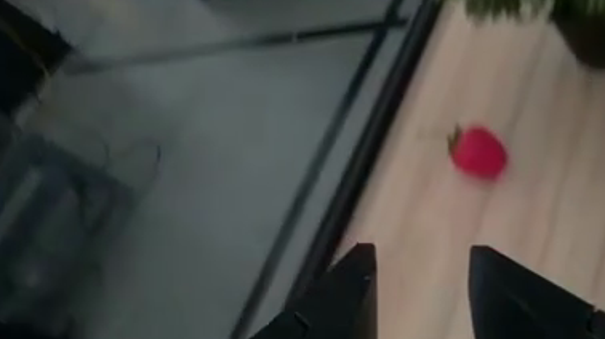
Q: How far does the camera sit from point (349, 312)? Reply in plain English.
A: In this image, the depth of point (349, 312) is roughly 0.07 meters.
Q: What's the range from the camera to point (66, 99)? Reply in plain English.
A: Measured from the camera, point (66, 99) is 4.16 meters away.
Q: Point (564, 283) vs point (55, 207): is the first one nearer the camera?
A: Yes.
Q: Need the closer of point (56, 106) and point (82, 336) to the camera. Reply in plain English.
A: Of the two, point (56, 106) and point (82, 336), the one nearest the camera is point (82, 336).
